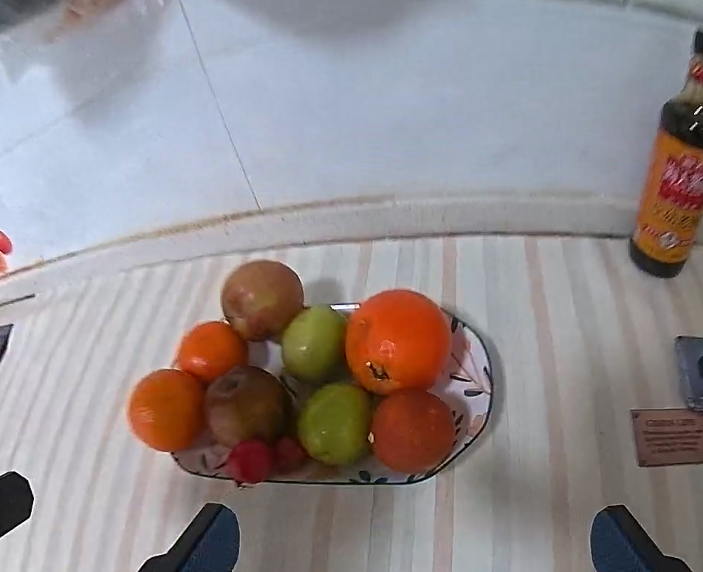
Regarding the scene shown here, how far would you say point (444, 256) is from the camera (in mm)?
446

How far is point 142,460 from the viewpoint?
361 mm

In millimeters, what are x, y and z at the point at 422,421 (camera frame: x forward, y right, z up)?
(263, 42, -81)

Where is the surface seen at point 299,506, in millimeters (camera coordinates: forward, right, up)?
(303, -41, -157)

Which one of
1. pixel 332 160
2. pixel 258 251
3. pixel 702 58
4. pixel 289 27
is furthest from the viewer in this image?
pixel 258 251

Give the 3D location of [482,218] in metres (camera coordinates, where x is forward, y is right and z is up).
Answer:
(0.447, 0.129, 0.071)

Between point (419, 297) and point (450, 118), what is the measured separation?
0.579ft

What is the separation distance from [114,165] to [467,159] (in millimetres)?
372

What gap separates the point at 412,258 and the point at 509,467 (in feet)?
0.755

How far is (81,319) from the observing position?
0.524 metres

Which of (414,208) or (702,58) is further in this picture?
(414,208)

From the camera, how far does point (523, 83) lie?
1.130ft

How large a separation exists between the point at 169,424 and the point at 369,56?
324 millimetres

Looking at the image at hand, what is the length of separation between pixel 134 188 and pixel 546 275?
0.448m

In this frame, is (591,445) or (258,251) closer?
(591,445)

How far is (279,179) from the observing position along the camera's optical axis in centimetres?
45.9

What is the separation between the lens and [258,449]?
28.9 cm

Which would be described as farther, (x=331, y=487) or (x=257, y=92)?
(x=257, y=92)

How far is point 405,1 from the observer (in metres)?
0.310

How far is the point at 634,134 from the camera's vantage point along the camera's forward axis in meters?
0.350

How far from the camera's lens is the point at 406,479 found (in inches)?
11.00

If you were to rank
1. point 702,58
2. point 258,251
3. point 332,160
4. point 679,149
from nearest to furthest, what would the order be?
point 702,58, point 679,149, point 332,160, point 258,251

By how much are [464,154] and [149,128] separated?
310 mm
